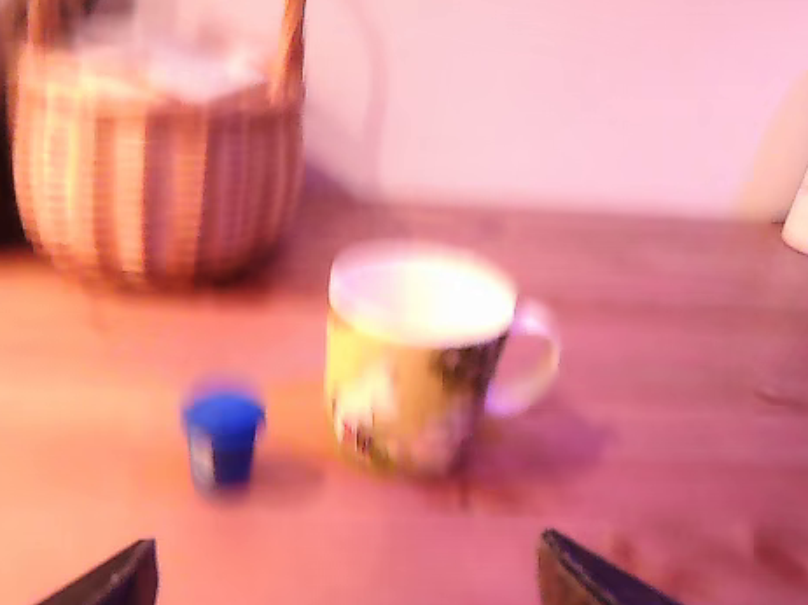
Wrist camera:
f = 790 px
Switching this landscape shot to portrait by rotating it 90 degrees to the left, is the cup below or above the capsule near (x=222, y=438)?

above

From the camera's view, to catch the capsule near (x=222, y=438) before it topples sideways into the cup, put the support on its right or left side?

right

